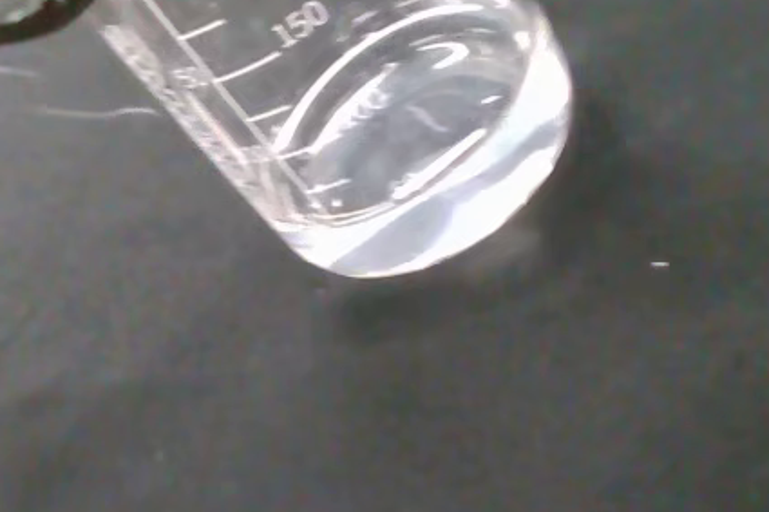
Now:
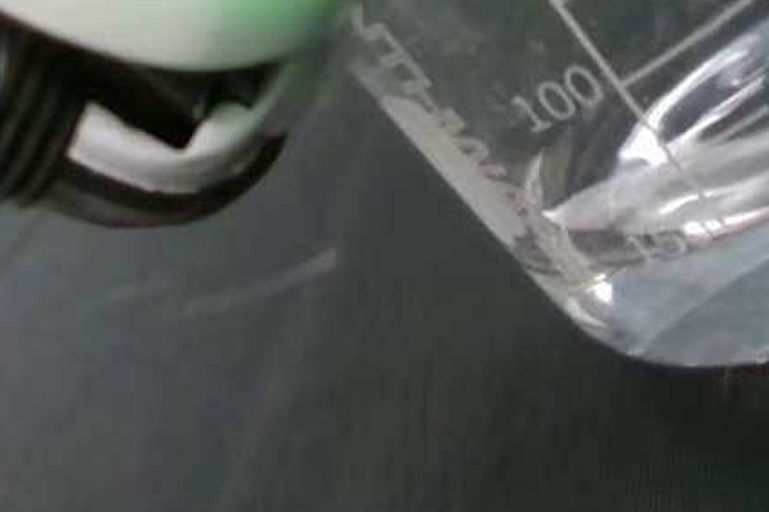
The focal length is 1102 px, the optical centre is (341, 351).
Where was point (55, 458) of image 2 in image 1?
out of view
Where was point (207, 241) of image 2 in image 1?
[71, 43]
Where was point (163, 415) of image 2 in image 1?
[22, 202]
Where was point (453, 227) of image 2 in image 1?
hidden
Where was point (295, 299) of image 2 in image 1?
[124, 131]
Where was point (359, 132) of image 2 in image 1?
out of view
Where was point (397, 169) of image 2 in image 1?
hidden
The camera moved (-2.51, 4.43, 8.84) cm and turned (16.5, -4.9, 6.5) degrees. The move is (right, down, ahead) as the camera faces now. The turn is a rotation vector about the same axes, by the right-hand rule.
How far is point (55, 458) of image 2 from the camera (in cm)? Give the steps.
In image 1: out of view, so can't triangulate
Depth by eye ≈ 24.7 cm
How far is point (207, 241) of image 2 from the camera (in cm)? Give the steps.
In image 1: (71, 43)
Lens distortion: small
Corrected for the turn = (71, 43) rotated by (-16.5, 4.9, -6.5) degrees = (163, 395)
Shift in y = 395 - 241 = 154 px
Pixels from centre = 395 - 351 = 44 px
Depth = (focal length * move down - pixels from centre * move ahead) / shift = (1102 * 4.43 - 44 * 8.84) / 154 = (4881.86 - 388.96) / 154 = 4492.9 / 154 = 29.2 cm
